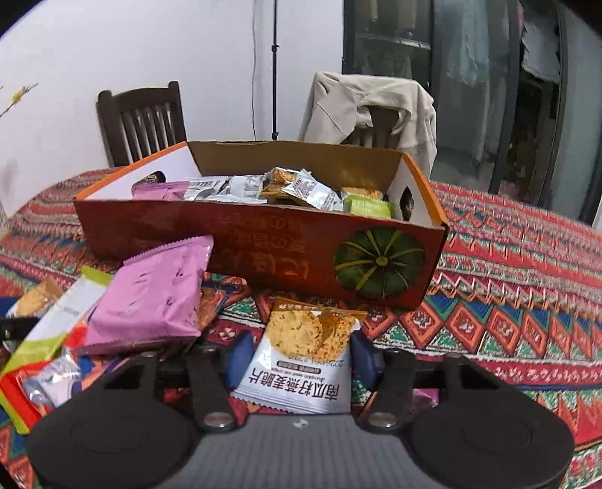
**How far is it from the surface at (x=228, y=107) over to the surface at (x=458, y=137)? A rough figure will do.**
About 1612 millimeters

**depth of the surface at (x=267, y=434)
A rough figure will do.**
About 52 millimeters

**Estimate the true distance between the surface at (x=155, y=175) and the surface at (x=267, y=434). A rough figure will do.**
About 365 millimeters

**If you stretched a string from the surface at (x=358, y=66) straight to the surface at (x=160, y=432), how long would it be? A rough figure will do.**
About 1981 millimeters

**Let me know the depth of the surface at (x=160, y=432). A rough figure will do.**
About 47 millimeters

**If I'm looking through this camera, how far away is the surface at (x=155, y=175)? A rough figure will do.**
About 320 millimeters

